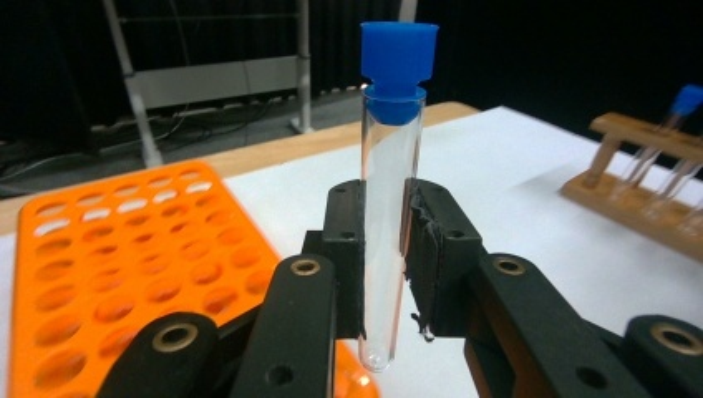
Check whether the distance from the camera to the surface at (163, 123) is below 300 centimeters.
yes
From where the camera sits, does the surface at (680, 165) lie nearer than the surface at (654, 173)?
yes
For my depth test, please say which of the surface at (673, 372) and the surface at (592, 47) is the farther object. Tell me briefly.
The surface at (592, 47) is the more distant one.
Which of the surface at (450, 100) and the surface at (22, 359) is at the greater distance from the camera? Tell me briefly.
The surface at (450, 100).
Estimate how far the surface at (592, 47) lies from the surface at (450, 100) in the physical scene. Give it in cm. Tell me briefly.
Around 54.3 centimeters.
How distant is the surface at (163, 123) from the surface at (654, 173)? Give it in cm. Tell me briefly.
About 200.7 centimeters apart.
